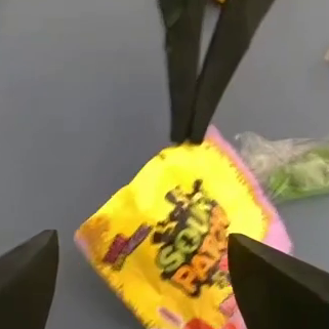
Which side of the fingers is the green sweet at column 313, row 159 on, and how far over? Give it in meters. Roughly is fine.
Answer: Looks like 0.09m to the right.
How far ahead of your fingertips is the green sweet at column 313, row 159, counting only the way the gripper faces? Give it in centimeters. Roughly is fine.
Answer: The green sweet at column 313, row 159: 7cm.
